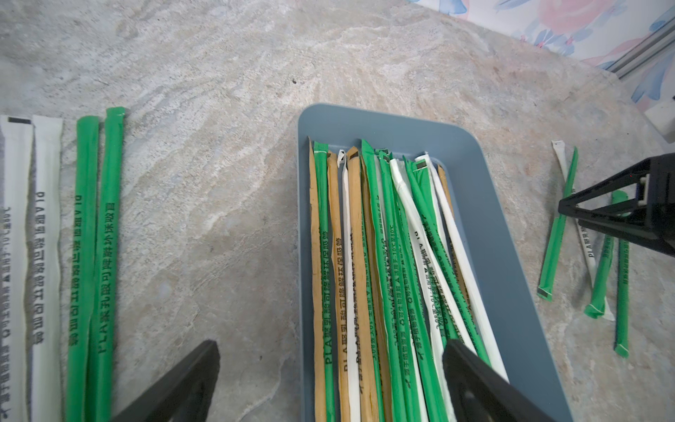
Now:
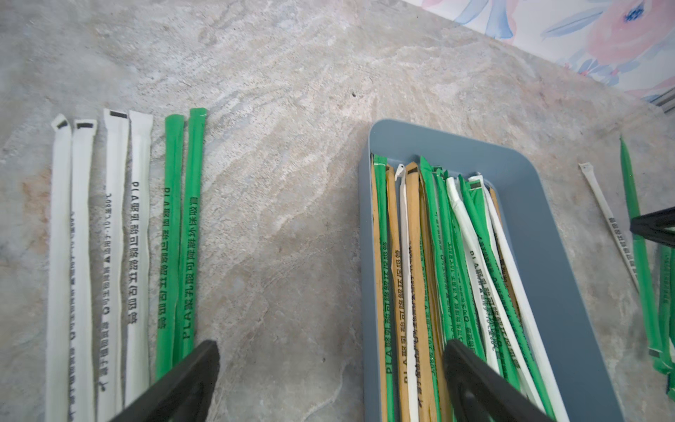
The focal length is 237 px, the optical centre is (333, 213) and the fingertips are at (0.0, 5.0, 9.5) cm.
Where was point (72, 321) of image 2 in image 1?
out of view
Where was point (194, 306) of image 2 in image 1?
[112, 317]
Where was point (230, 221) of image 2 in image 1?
[155, 225]
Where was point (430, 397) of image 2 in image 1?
[371, 382]
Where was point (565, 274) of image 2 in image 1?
[507, 246]
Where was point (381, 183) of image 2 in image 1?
[322, 170]
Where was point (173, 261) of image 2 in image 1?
[87, 272]
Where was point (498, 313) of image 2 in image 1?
[443, 291]
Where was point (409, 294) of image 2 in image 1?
[350, 281]
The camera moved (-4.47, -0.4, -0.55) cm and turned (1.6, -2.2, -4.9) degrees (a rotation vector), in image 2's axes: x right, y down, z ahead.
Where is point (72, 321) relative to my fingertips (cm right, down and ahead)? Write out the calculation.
In image 1: out of view, so can't triangulate
Depth ≈ 13.7 cm
Right of the camera ≈ -15.1 cm
Down from the camera ≈ 5.8 cm
From the fingertips = (right, down, depth) - fingertips = (-15.1, 5.8, 13.7) - (0.0, 5.0, 9.5) = (-15.1, 0.8, 4.2) cm
Between the fingers? no
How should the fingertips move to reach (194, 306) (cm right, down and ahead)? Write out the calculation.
In image 1: (112, 317)
Lens distortion: small
With the camera's turn undone = (112, 317) rotated by (-1.6, 2.2, 4.9) degrees = (118, 303)
Disparity in x = 118 - 194 = -76 px
Pixels from centre = 118 - 333 = -215 px
Depth = (focal length × move right - pixels from centre × move ahead) / disparity = (237 × (-4.47) - (-215) × (-0.55)) / (-76) = (-1059.39 - 118.25) / (-76) = -1177.64 / (-76) = 15.5 cm
Right of the camera ≈ -9.1 cm
Down from the camera ≈ 5.6 cm
From the fingertips = (right, down, depth) - fingertips = (-9.1, 5.6, 15.5) - (0.0, 5.0, 9.5) = (-9.1, 0.6, 6.0) cm
Between the fingers? no
